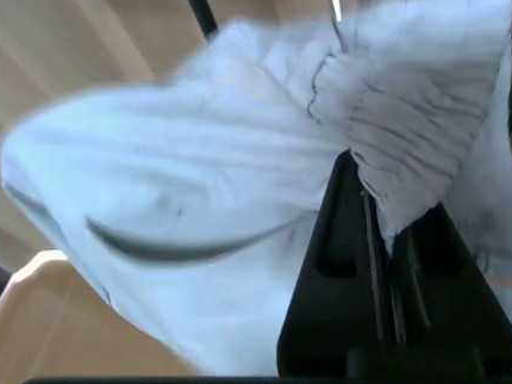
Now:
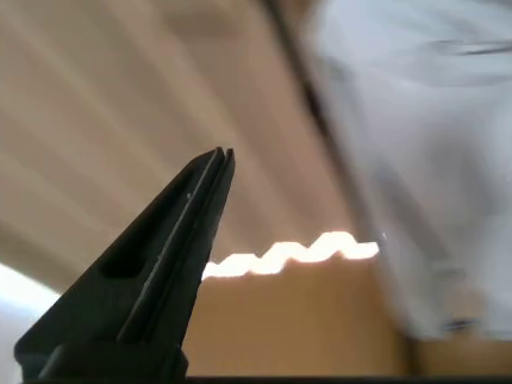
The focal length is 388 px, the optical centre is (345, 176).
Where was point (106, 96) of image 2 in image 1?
[32, 57]
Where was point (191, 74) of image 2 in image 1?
[130, 48]
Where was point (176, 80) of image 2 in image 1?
[114, 52]
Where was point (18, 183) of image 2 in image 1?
out of view
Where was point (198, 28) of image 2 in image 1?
[140, 0]
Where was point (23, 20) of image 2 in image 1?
out of view
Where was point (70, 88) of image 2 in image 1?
out of view
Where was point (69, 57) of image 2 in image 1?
out of view
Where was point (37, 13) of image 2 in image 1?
out of view
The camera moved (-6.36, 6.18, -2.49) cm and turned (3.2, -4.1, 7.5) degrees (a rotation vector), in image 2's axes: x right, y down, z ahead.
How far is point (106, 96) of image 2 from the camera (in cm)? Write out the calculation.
Same point in image 1: (32, 57)
Lens distortion: small
Corrected for the turn = (32, 57) rotated by (-3.2, 4.1, -7.5) degrees = (68, 123)
Shift in x = 68 - 106 = -38 px
Pixels from centre = 68 - 345 = -277 px
Depth = (focal length * move right - pixels from centre * move ahead) / shift = (388 * (-6.36) - (-277) * (-2.49)) / (-38) = (-2467.68 - 689.73) / (-38) = -3157.41 / (-38) = 83.1 cm
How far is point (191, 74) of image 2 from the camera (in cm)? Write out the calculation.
Same point in image 1: (130, 48)
Lens distortion: small
Corrected for the turn = (130, 48) rotated by (-3.2, 4.1, -7.5) degrees = (155, 101)
Shift in x = 155 - 191 = -36 px
Pixels from centre = 155 - 345 = -190 px
Depth = (focal length * move right - pixels from centre * move ahead) / shift = (388 * (-6.36) - (-190) * (-2.49)) / (-36) = (-2467.68 - 473.1) / (-36) = -2940.78 / (-36) = 81.7 cm
